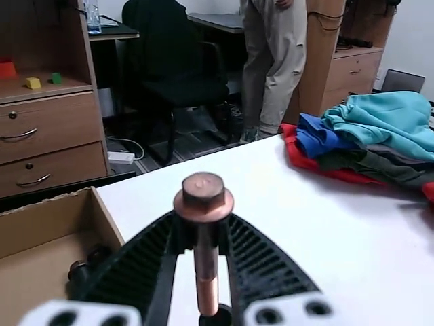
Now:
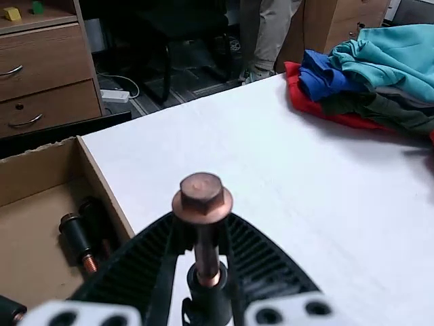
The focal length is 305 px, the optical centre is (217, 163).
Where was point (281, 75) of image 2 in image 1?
[279, 136]
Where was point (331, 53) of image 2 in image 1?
[323, 116]
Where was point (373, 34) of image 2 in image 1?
[361, 99]
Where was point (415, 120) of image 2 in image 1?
[406, 175]
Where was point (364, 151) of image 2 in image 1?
[361, 204]
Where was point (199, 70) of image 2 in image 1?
[201, 134]
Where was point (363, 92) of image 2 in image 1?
[355, 149]
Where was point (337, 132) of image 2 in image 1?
[334, 187]
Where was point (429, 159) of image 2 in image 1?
[424, 212]
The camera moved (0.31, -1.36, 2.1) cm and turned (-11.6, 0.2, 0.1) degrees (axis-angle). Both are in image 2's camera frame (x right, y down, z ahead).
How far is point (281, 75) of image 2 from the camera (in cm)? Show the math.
In image 1: (279, 136)
Lens distortion: small
With the camera's turn undone = (279, 136) rotated by (11.6, -0.2, -0.1) degrees = (280, 72)
Parallax in y = 72 - 75 = -3 px, too small to triangulate
Depth ≈ 51.5 cm
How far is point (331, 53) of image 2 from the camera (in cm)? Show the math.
In image 1: (323, 116)
Lens distortion: small
With the camera's turn undone = (323, 116) rotated by (11.6, -0.2, -0.1) degrees = (327, 50)
Parallax in x = 327 - 331 = -4 px, too small to triangulate
Depth ≈ 44.4 cm
